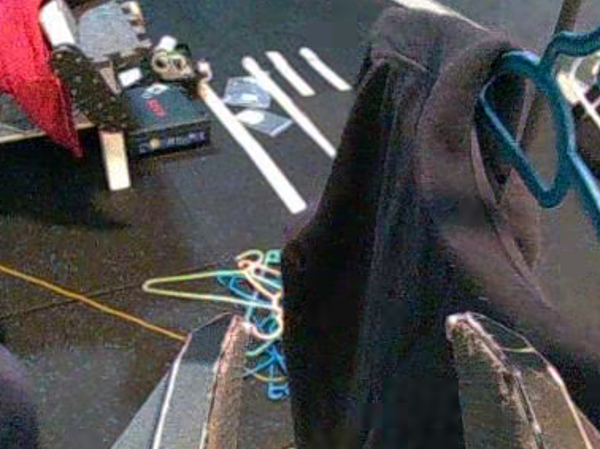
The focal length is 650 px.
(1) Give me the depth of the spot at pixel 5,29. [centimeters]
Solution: 115.7 cm
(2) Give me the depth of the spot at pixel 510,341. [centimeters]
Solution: 9.4 cm
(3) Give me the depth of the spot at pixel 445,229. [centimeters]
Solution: 19.5 cm
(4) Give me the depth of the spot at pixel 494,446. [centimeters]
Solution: 8.6 cm
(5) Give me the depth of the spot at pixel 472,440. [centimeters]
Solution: 9.6 cm
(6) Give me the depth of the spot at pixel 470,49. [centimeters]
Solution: 22.7 cm
